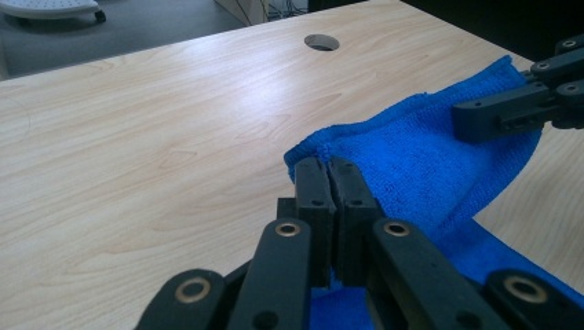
How far away does the spot at pixel column 22, row 135 sit from the point where this was shot in mm?
=> 248 millimeters
So how far is the spot at pixel column 29, row 123 from the spot at pixel column 354, row 156 in mm?
=> 291 millimeters
Next: depth of the spot at pixel column 179, row 256 minus depth of the spot at pixel column 496, row 139. Report lengths in mm.
=> 37 millimeters
Pick the farther one: the spot at pixel column 354, row 156 or the spot at pixel column 57, row 228.
=> the spot at pixel column 57, row 228
Identify whichever of the spot at pixel column 29, row 123 and the spot at pixel column 371, row 150 lies farther from the camera.
=> the spot at pixel column 29, row 123
How far is it from the spot at pixel column 496, row 139 over to the spot at pixel column 179, row 256 in mm?
=> 198 millimeters
